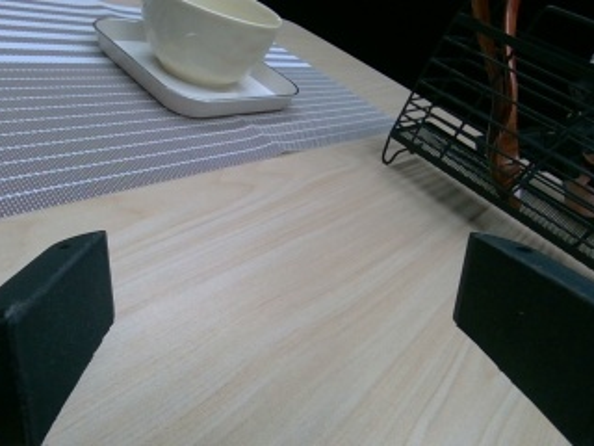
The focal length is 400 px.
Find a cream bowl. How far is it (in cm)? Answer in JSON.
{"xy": [208, 36], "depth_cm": 30.3}
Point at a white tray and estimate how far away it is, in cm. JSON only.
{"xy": [236, 101], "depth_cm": 31.5}
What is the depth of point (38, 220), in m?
0.18
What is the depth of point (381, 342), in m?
0.19
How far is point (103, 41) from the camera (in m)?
0.33
